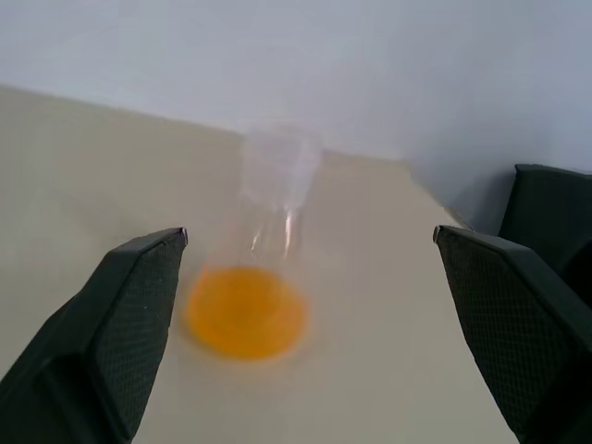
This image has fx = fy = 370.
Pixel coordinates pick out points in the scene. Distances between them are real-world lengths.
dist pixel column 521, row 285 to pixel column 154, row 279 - 7cm
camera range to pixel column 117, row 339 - 6cm
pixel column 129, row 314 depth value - 7cm
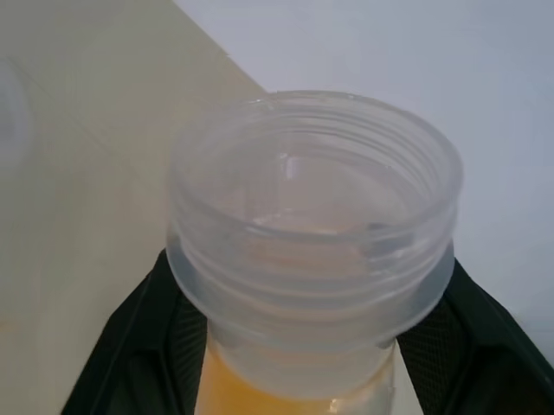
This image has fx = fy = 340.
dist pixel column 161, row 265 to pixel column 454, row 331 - 6cm
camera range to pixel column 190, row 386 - 7cm
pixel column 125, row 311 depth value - 7cm
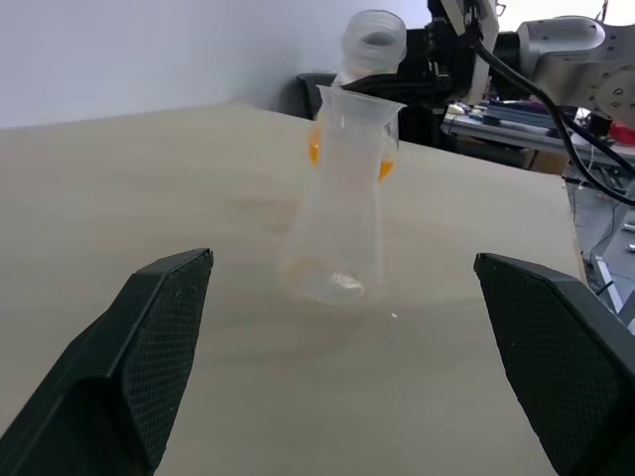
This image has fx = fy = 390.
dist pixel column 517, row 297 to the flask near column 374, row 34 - 25cm
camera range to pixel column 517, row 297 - 8cm
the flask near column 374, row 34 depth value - 27cm
